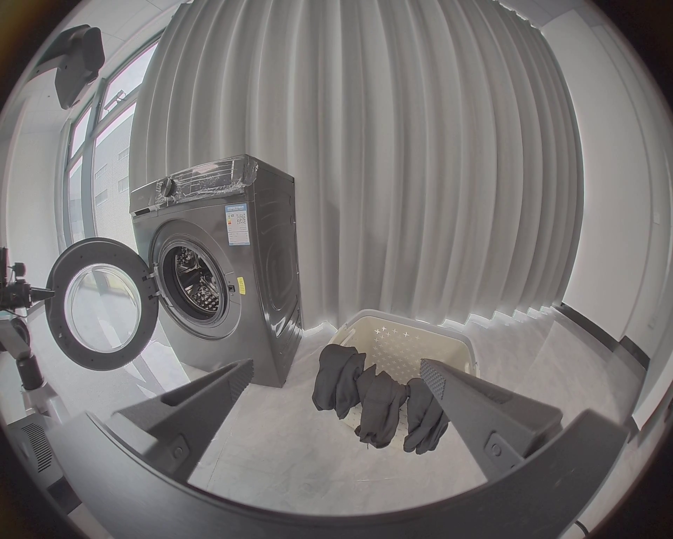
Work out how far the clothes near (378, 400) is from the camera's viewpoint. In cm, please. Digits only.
33.6
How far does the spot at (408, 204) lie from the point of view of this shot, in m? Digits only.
0.847
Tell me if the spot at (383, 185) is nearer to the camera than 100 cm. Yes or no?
Yes
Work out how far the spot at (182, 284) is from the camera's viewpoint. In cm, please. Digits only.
63.8
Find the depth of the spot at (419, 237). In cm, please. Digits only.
86.9
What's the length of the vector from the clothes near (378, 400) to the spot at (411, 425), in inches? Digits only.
3.6
